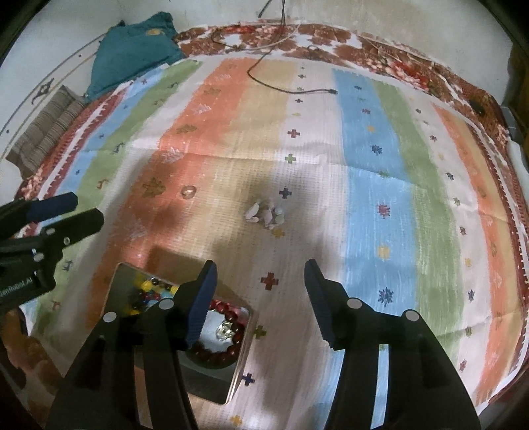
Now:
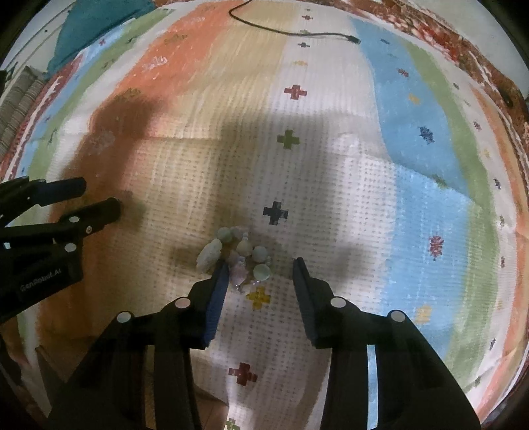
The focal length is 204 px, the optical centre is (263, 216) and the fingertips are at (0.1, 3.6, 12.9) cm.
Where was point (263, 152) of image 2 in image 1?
[277, 165]
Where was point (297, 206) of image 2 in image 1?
[295, 190]
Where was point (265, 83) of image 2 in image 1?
[276, 128]
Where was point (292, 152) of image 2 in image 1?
[292, 164]
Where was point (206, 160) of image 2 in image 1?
[246, 169]
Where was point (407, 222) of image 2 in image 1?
[357, 195]
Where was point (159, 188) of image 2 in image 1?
[219, 182]
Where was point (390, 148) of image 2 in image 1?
[347, 159]
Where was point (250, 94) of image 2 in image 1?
[268, 135]
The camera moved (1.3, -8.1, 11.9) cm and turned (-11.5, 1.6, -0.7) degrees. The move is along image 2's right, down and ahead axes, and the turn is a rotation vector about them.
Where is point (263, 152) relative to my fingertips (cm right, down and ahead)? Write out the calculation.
Match in image 1: (277, 165)
Lens distortion: small
Without the rotation = (277, 165) rotated by (11.5, -1.6, 0.7) degrees = (273, 119)
Shift in y = 119 - 152 = -33 px
Pixels from centre = 119 - 216 = -97 px
Depth = (focal length * move down - pixels from centre * move ahead) / shift = (204 * (-8.1) - (-97) * 11.9) / (-33) = (-1652.4 - (-1154.3)) / (-33) = -498.1 / (-33) = 15.1 cm
Right of the camera: about -0.1 cm
Down from the camera: about -5.0 cm
From the fingertips = (right, down, depth) - fingertips = (-0.1, -5.0, 15.1) - (0.1, 3.6, 12.9) = (-0.2, -8.6, 2.2) cm
Between the fingers? no
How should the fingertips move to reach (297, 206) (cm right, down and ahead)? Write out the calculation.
Match in image 1: (295, 190)
Lens distortion: small
Without the rotation = (295, 190) rotated by (11.5, -1.6, 0.7) degrees = (291, 147)
Shift in y = 147 - 206 = -59 px
Pixels from centre = 147 - 216 = -69 px
Depth = (focal length * move down - pixels from centre * move ahead) / shift = (204 * (-8.1) - (-69) * 11.9) / (-59) = (-1652.4 - (-821.1)) / (-59) = -831.3 / (-59) = 14.1 cm
Right of the camera = (x - centre x) * depth / focal length = (297 - 263) * 14.1 / 204 = 2.4 cm
Down from the camera = (y - centre y) * depth / focal length = (206 - 216) * 14.1 / 204 = -0.7 cm
From the fingertips = (right, down, depth) - fingertips = (2.4, -0.7, 14.1) - (0.1, 3.6, 12.9) = (2.3, -4.3, 1.2) cm
Between the fingers? no
